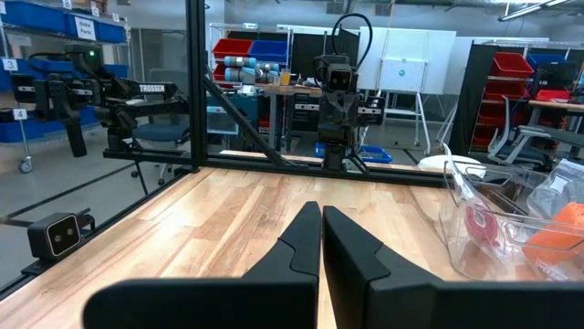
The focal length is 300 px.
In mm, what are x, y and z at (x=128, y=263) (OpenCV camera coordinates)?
(-216, 128, 384)

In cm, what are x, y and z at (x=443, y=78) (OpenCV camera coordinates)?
(199.0, -116.0, 391.6)

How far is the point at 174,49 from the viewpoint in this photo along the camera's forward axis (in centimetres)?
439.8

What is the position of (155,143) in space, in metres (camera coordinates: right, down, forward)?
(-1.299, -0.211, 2.779)

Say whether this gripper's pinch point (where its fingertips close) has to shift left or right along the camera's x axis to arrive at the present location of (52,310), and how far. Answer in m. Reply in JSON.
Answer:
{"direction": "left", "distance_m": 0.262}

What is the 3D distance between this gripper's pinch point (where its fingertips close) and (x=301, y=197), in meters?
0.51

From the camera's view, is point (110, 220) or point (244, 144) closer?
point (110, 220)

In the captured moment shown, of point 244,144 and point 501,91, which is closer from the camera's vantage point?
point 244,144

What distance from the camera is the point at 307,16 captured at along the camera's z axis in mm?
4633

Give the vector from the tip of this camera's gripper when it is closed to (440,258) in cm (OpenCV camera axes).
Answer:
(20.7, 11.8, 32.6)

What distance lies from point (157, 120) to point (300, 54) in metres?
1.76

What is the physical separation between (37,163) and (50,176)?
0.53 m

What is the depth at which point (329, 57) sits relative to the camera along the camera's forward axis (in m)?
0.63

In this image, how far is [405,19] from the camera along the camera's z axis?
4.54 metres

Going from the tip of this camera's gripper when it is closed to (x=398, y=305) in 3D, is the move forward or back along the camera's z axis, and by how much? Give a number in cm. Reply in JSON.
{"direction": "back", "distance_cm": 6.2}

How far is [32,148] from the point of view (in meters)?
3.32

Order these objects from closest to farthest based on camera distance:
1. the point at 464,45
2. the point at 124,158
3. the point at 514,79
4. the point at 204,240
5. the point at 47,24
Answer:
the point at 204,240 → the point at 124,158 → the point at 47,24 → the point at 514,79 → the point at 464,45

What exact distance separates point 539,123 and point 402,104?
5.617 ft

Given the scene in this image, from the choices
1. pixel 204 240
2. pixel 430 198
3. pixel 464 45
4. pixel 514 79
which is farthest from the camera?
pixel 464 45

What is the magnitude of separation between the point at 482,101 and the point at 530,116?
1.658ft

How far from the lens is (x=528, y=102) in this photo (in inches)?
126.14

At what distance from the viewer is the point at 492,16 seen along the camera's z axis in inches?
169.23

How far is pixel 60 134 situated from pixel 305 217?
4275mm

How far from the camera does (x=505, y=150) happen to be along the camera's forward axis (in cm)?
295.4

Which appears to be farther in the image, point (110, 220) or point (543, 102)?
point (543, 102)

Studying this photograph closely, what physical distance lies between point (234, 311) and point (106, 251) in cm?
45.8

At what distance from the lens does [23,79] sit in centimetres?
72.0
